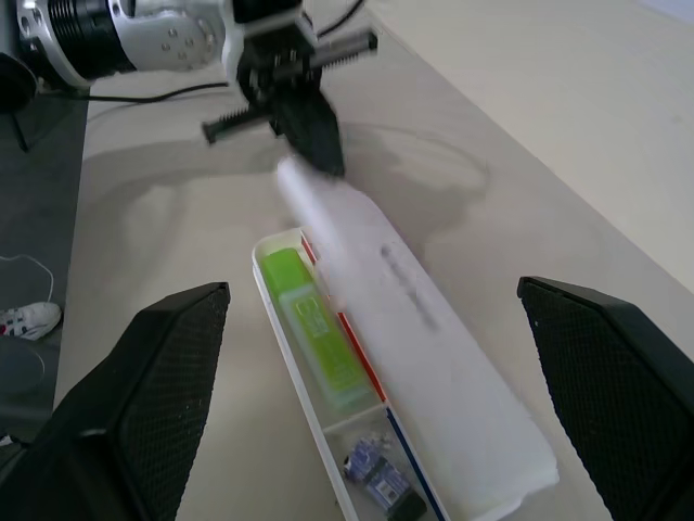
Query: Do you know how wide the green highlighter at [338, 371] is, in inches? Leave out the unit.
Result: 1.0
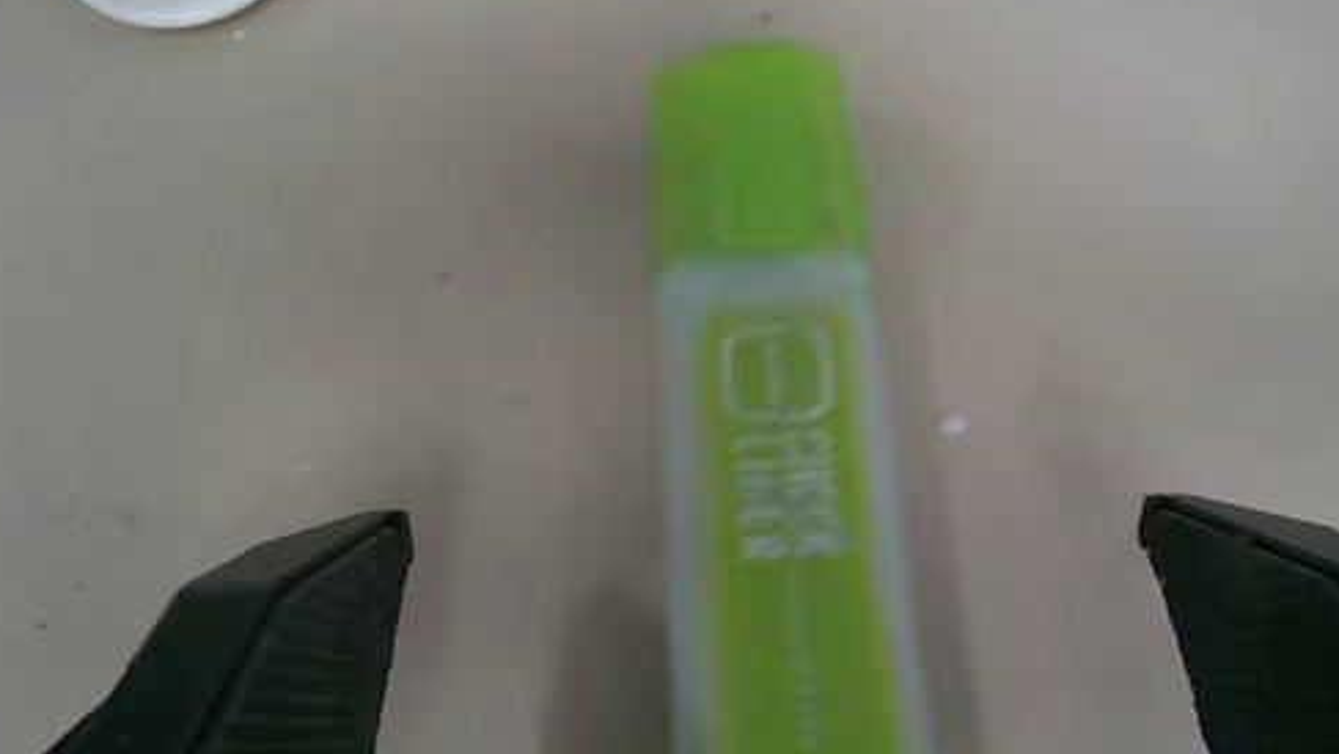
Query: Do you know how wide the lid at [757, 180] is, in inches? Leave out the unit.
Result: 0.9
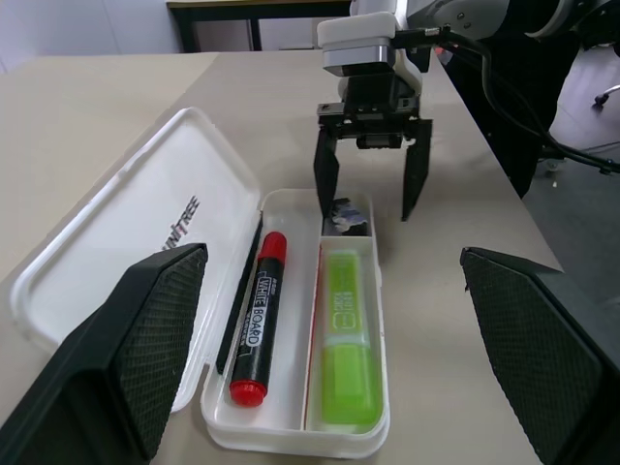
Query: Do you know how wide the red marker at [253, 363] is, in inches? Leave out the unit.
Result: 0.7
